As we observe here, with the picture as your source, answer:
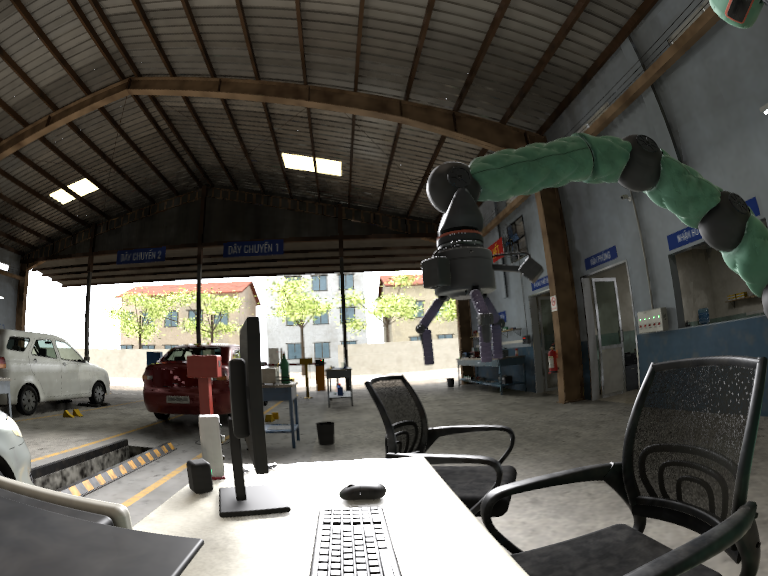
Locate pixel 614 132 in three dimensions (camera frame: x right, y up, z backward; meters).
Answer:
(3.480, 2.348, -4.916)

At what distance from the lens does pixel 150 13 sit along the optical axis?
15.725ft

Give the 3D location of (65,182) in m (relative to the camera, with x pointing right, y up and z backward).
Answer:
(-9.511, 3.150, -8.752)

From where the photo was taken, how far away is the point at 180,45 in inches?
224.44

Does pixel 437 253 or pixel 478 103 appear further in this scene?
pixel 478 103

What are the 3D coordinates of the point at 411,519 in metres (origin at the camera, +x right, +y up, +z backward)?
(0.056, -0.469, -0.701)

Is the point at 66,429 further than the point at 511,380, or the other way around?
the point at 511,380

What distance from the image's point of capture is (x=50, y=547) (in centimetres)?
16.1

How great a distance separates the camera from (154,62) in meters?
6.156

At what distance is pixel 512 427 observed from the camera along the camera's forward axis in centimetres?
478.8

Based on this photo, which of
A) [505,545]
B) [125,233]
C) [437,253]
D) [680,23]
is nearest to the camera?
[437,253]

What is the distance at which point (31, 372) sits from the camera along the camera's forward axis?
16.809ft

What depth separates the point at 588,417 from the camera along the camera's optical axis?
182.25 inches

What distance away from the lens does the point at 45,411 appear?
5621mm

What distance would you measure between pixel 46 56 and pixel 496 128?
30.275 feet

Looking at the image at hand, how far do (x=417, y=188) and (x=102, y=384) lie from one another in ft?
32.315

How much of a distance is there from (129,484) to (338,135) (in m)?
8.033

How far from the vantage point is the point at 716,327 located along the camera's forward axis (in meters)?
3.328

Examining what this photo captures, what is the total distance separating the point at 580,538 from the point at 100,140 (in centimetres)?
1161.0

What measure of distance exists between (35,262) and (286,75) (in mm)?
12921

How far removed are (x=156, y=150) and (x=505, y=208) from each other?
9.557 meters

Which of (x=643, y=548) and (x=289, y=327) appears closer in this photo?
(x=643, y=548)

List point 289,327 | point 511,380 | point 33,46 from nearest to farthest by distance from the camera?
1. point 33,46
2. point 511,380
3. point 289,327
